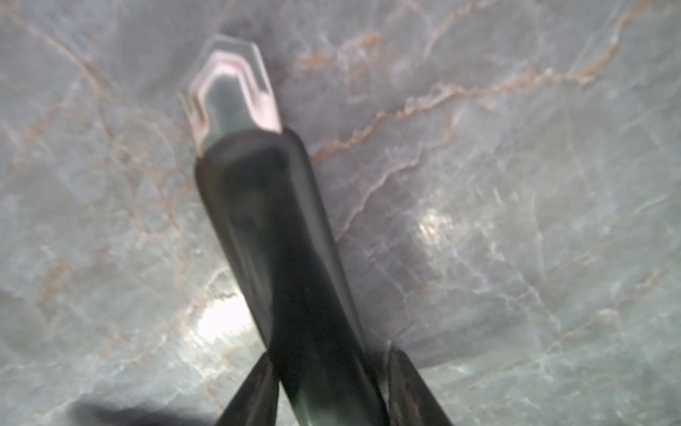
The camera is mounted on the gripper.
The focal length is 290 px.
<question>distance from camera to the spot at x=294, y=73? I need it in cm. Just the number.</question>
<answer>6.7</answer>
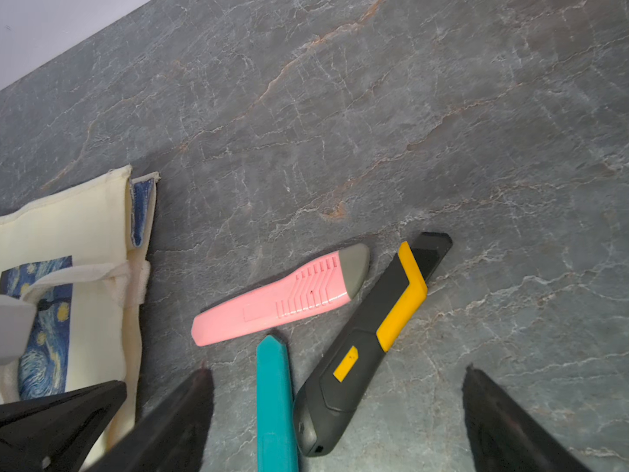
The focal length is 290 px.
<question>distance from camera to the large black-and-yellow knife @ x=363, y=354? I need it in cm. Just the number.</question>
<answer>17.8</answer>
